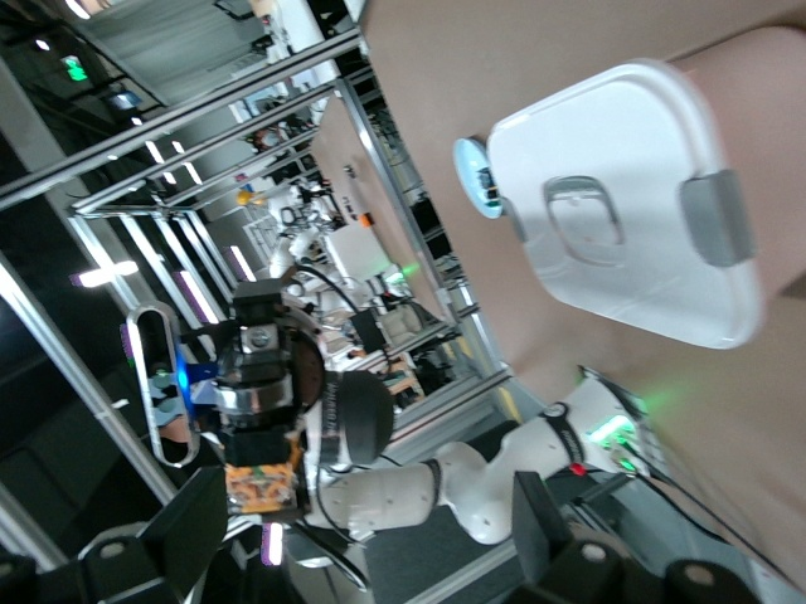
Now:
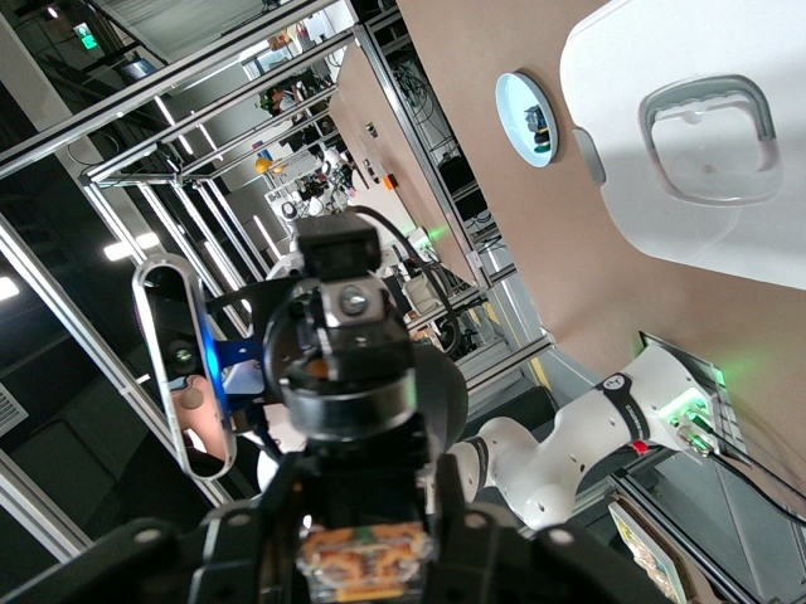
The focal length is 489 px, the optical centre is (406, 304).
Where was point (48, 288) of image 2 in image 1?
[32, 312]
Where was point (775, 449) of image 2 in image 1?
[687, 470]
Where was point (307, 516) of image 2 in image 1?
moved
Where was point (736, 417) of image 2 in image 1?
[657, 442]
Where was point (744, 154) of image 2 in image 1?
[606, 231]
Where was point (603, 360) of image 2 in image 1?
[554, 391]
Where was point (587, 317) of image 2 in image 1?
[538, 352]
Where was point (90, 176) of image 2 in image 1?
[75, 208]
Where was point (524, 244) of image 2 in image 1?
[484, 285]
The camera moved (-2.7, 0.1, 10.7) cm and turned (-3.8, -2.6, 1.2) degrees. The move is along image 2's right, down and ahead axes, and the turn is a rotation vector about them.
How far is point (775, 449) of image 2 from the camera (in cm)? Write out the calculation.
In image 1: (687, 470)
Lens distortion: small
Without the rotation = (687, 470) rotated by (3.8, 2.6, -1.2) degrees = (714, 432)
Shift in x = 714 − 775 = -61 px
Pixels from centre = 714 − 406 = 308 px
Depth = (focal length × move right − pixels from centre × move ahead) ÷ shift = (489 × (-2.7) − 308 × 10.7) ÷ (-61) = (-1320.3 − 3295.6) ÷ (-61) = -4615.9 ÷ (-61) = 75.7 cm
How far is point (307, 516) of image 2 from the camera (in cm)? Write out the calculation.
In image 1: it moved, so can't triangulate
Depth by eye ≈ 13.6 cm
